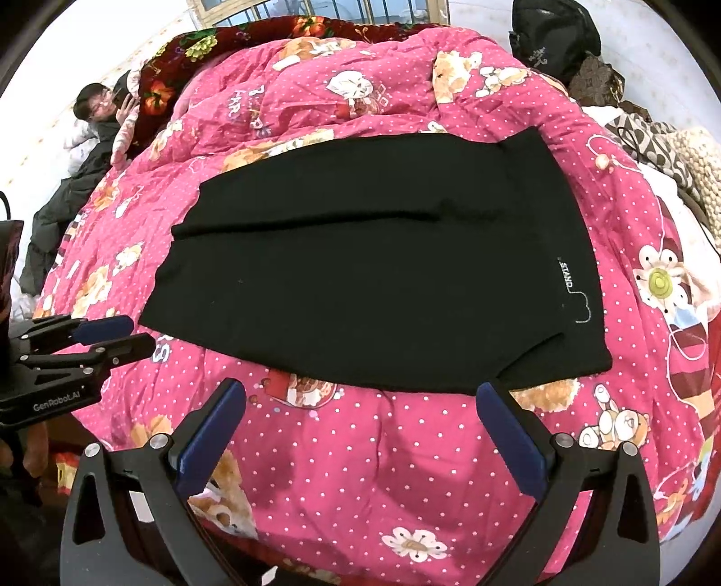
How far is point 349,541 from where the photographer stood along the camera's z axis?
0.614 ft

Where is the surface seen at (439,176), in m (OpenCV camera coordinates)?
(0.103, -0.161, 0.318)

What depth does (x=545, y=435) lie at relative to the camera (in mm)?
66

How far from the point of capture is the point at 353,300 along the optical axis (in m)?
0.277

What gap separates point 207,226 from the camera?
37.7cm

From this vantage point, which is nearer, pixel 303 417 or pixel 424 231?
pixel 303 417

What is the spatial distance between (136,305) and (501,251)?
1.766 feet

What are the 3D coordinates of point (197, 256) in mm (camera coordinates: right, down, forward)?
(-243, -70, 364)

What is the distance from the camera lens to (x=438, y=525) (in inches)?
6.73

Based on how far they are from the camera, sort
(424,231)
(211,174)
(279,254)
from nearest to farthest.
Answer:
(424,231) < (279,254) < (211,174)

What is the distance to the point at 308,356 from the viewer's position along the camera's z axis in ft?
0.860

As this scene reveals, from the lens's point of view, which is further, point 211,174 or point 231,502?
point 211,174

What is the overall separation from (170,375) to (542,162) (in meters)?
0.567

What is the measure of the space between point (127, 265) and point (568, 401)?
0.720 metres

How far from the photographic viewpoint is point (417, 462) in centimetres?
19.6

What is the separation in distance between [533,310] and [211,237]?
433 millimetres

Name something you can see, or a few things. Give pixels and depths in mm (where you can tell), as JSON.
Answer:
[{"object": "pink polka-dot bear quilt", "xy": [360, 473], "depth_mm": 207}, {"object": "dark red floral blanket", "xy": [180, 67]}, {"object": "black bag", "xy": [549, 32]}, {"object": "person", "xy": [97, 105]}]

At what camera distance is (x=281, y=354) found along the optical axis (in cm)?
26.9
